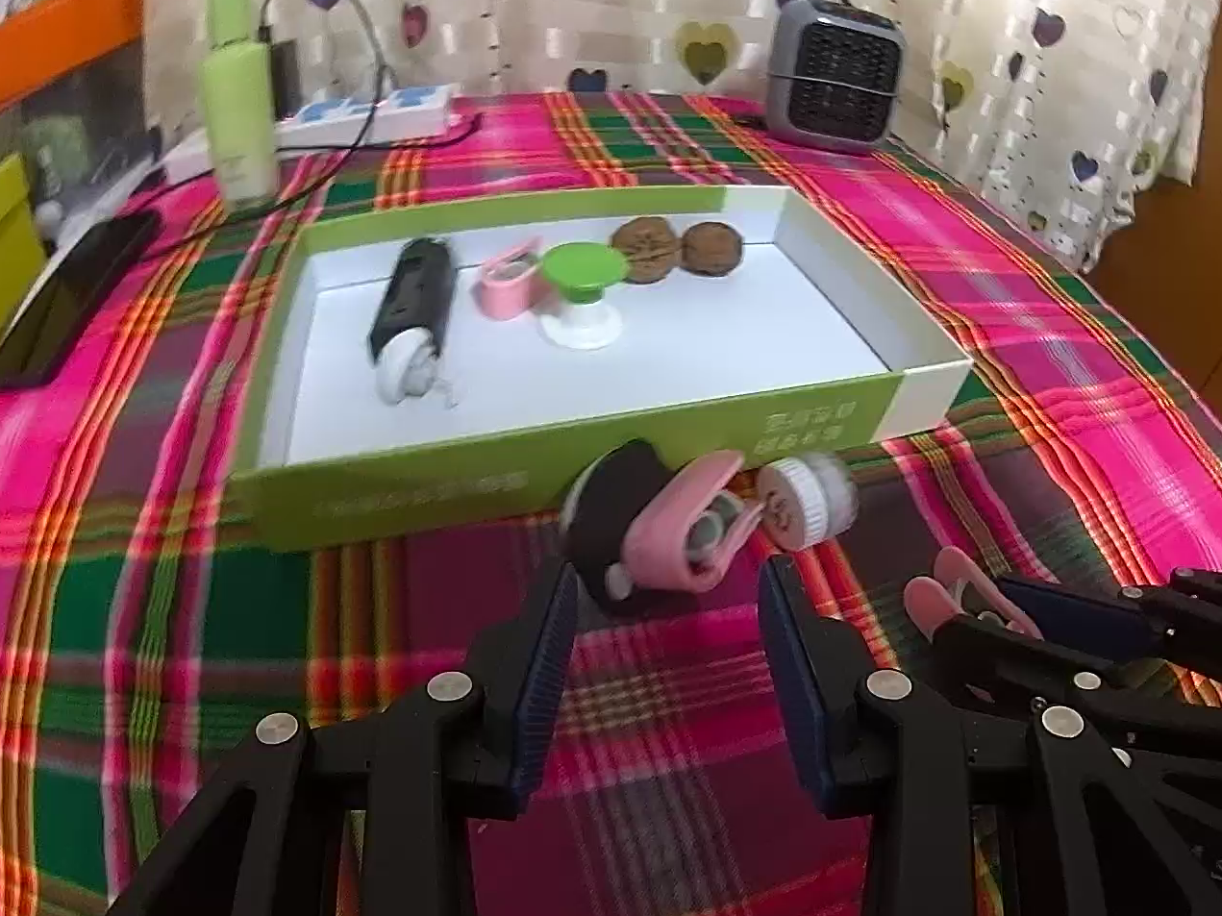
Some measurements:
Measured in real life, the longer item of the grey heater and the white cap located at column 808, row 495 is the grey heater.
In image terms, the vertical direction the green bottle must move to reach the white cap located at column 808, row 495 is down.
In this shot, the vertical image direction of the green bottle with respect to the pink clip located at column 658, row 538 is up.
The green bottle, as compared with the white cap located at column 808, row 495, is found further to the left in the image.
